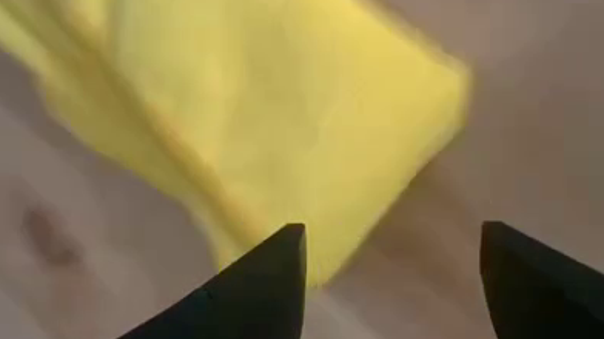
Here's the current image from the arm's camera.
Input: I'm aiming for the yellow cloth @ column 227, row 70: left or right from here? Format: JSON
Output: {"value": "left"}
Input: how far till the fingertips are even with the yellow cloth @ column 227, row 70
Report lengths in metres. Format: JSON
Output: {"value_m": 0.079}
